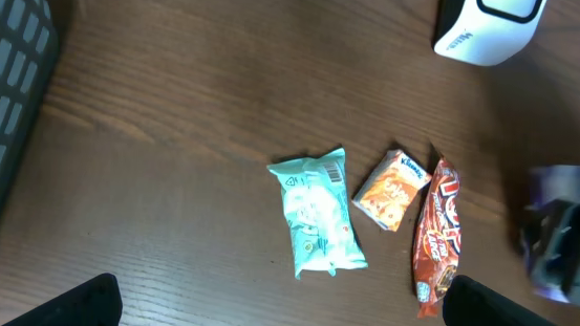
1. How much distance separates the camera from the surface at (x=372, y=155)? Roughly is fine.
approximately 39 cm
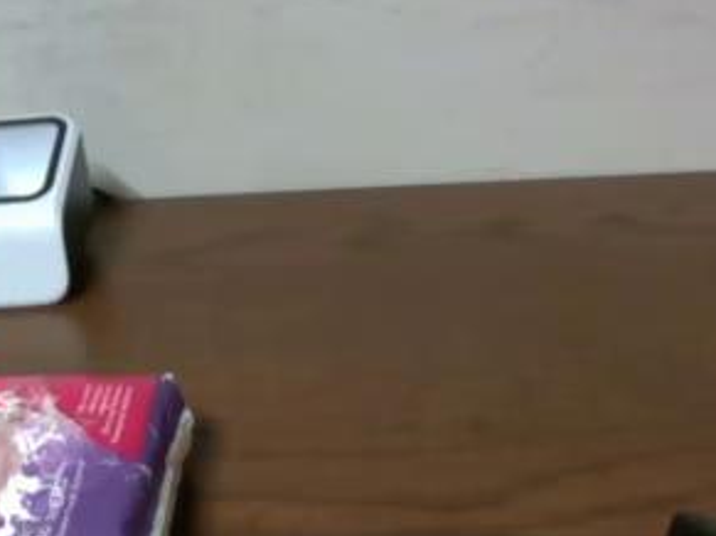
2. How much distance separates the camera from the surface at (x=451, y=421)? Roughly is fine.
approximately 37 cm
